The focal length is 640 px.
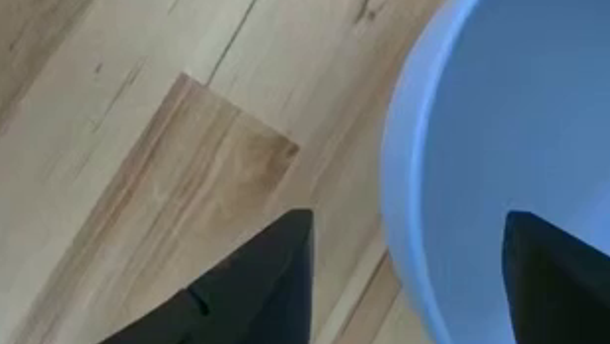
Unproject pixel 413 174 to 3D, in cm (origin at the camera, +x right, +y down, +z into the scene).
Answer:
(2.4, 0.1, 13.7)

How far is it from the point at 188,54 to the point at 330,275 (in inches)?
3.41

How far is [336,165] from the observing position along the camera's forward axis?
215 mm

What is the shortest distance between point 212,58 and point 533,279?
137 millimetres

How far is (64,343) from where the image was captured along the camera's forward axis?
201mm

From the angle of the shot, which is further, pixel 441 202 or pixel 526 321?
pixel 441 202

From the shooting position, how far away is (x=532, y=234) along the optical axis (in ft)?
0.302

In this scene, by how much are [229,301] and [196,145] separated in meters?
0.132

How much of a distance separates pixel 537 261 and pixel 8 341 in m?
0.165

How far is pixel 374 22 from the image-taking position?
0.692 ft

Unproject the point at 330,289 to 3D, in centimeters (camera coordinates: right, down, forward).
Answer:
(0.9, 4.0, 22.0)

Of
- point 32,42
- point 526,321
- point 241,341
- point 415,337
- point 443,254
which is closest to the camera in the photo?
point 241,341

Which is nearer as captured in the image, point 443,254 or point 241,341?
point 241,341

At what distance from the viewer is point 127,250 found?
0.662ft

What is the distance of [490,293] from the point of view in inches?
8.42

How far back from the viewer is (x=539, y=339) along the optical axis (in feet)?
0.289

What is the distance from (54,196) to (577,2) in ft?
0.548

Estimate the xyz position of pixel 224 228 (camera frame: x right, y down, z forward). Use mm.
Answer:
(-25, 18, 209)

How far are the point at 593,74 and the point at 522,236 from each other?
0.456 feet

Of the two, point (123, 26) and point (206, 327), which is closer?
point (206, 327)

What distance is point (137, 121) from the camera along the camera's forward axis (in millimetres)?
197

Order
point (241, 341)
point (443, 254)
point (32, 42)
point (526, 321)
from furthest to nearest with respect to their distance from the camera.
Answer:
point (443, 254) → point (32, 42) → point (526, 321) → point (241, 341)

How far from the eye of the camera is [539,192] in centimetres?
22.4
